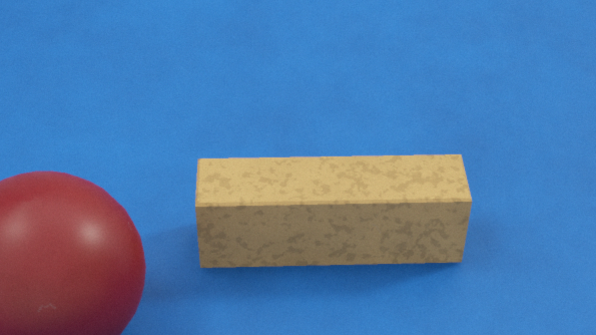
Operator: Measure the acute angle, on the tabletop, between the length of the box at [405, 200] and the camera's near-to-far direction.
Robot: approximately 88°
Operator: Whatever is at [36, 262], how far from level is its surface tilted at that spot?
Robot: approximately 37°
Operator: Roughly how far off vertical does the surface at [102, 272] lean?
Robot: approximately 27°
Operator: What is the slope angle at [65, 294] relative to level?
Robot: approximately 63°
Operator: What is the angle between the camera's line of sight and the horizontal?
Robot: approximately 42°
